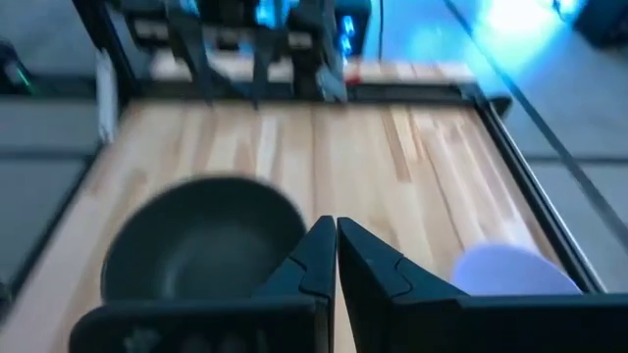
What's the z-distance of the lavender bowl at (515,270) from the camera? 0.39 m
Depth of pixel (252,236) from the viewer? 0.30 m
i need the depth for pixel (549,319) 0.04 m
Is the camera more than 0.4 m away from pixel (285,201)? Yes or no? no
